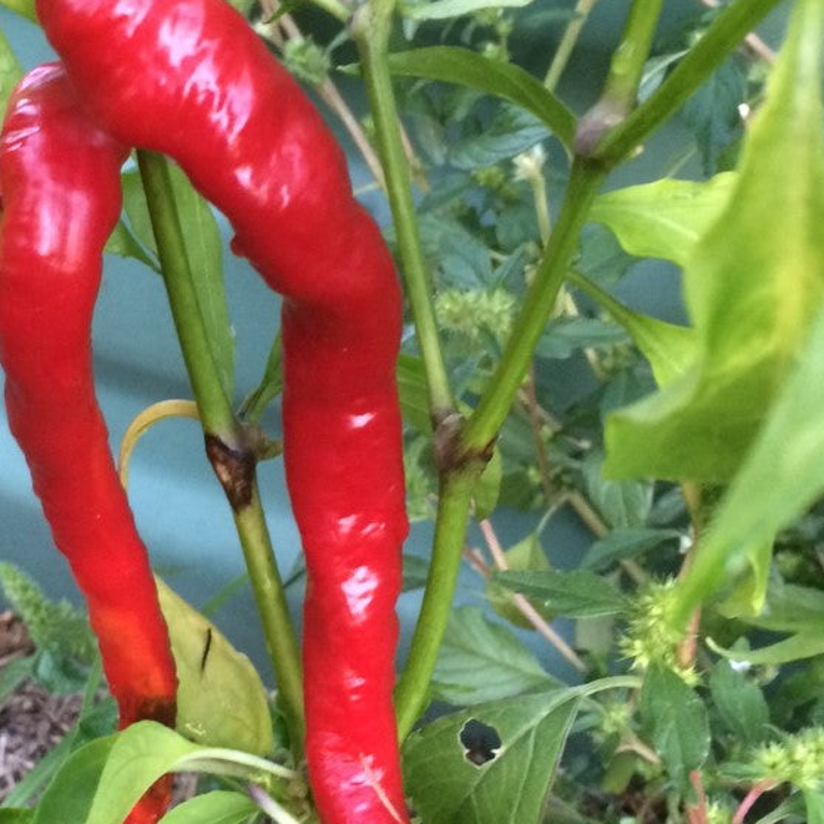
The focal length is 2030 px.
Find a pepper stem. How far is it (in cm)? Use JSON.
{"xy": [228, 442], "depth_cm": 28.8}
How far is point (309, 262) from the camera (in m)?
0.251
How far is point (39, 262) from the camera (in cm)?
24.7
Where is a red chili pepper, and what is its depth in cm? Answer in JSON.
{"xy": [331, 369], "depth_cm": 26.7}
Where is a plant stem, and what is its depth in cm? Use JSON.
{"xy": [389, 120], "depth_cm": 27.5}
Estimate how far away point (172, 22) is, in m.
0.234
